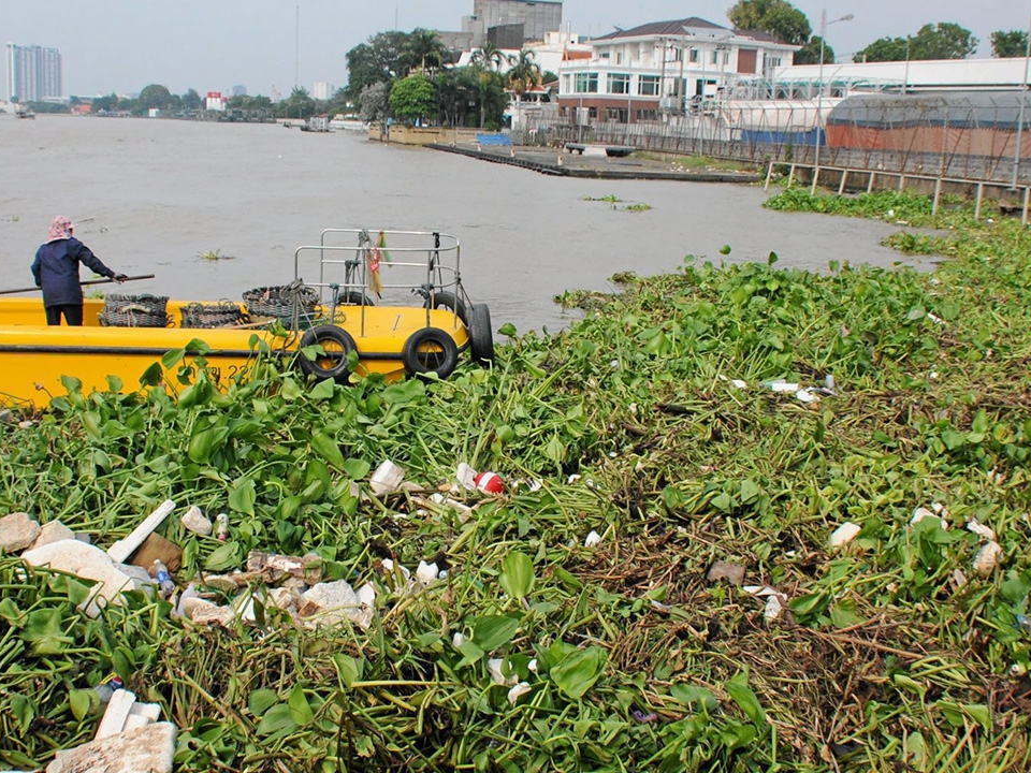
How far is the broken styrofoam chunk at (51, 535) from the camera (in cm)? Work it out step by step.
Endpoints: (32, 546), (76, 535)
Real span ≈ 19.1 cm
Span in the image = √((76 − 32)² + (546 − 535)²) = 45 px
Focal length ≈ 1050 px
Depth = focal length × real span ÷ span in the image = 1050 × 19.1 ÷ 45 = 445.7 cm
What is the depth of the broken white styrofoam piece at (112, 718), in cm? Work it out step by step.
Endpoints: (123, 688), (103, 738)
Real span ≈ 17.8 cm
Span in the image = √((123 − 103)² + (738 − 688)²) = 54 px
Depth = focal length × real span ÷ span in the image = 1050 × 17.8 ÷ 54 = 346.1 cm
